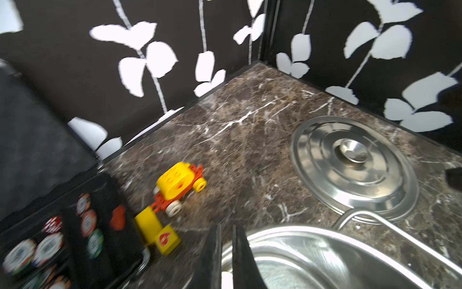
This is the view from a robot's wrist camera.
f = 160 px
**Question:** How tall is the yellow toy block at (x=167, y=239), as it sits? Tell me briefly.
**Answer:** I'd say 3.1cm.

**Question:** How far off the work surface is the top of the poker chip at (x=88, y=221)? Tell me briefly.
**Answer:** Its top is 3.1cm up.

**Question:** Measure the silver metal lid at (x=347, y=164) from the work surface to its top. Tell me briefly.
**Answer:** It stands 3.0cm high.

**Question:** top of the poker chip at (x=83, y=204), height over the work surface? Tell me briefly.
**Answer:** Its top is 3.1cm up.

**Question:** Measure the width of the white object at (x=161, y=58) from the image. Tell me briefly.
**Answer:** It measures about 7.1cm.

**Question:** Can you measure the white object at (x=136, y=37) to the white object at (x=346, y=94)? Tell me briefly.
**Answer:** ~65.0cm

